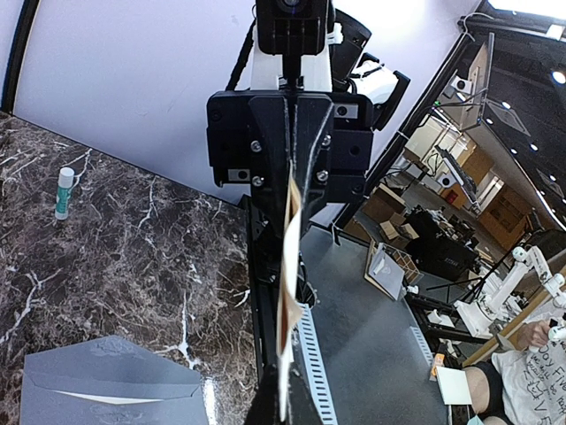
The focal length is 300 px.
If this photo were rotated 90 degrees clockwise, would the grey envelope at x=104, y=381 end up nearer the bottom or top?

top

Suppose the arm on whichever side of the frame is closer handles the grey envelope. Is that the right-side arm?

no

